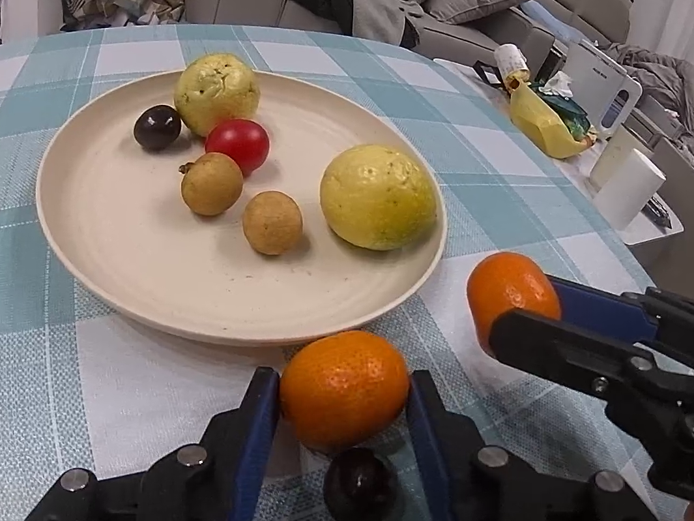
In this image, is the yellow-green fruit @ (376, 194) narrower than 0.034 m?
Nope.
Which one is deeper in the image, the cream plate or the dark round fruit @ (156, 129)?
The dark round fruit, by depth.
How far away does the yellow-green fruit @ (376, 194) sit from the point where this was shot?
Looks like 0.190 m.
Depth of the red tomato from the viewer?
Close to 0.211 m.
